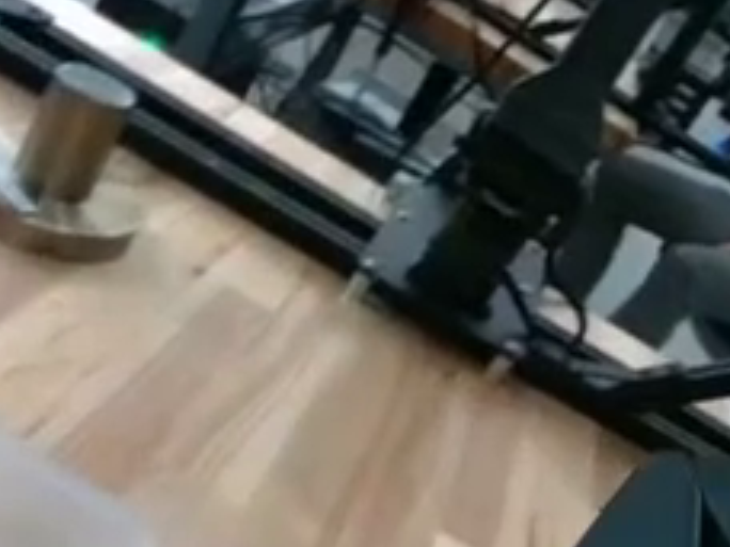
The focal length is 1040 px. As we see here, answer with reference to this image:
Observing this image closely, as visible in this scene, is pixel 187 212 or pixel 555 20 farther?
pixel 555 20

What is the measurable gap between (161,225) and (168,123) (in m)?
0.129

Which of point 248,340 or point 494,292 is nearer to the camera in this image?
point 248,340

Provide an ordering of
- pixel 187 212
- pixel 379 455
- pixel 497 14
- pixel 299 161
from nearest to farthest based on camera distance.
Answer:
pixel 379 455, pixel 187 212, pixel 299 161, pixel 497 14

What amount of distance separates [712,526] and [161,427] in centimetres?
43.7

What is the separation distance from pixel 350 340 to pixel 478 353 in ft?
0.337

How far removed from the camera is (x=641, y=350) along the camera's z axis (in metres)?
0.833

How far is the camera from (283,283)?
26.13 inches

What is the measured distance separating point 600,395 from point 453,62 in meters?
1.021

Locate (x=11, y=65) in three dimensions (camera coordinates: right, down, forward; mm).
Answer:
(-211, -127, 713)

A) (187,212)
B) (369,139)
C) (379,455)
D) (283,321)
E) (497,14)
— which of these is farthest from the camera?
(369,139)

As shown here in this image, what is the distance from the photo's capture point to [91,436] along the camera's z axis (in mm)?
474

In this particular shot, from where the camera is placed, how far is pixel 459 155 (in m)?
0.690

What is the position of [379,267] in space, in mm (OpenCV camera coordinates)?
(12, -4, 698)

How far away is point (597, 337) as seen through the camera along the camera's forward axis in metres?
0.794

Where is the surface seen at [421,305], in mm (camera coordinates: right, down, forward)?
(38, 21, 693)

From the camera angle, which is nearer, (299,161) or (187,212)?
(187,212)

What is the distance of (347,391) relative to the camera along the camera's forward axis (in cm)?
59.4

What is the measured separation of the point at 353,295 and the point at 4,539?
0.328 m

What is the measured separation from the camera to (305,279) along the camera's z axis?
681 millimetres

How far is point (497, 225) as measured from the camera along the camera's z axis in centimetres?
69.2

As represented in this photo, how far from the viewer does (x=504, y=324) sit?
71.3 centimetres

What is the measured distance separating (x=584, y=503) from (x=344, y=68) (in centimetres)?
247.0
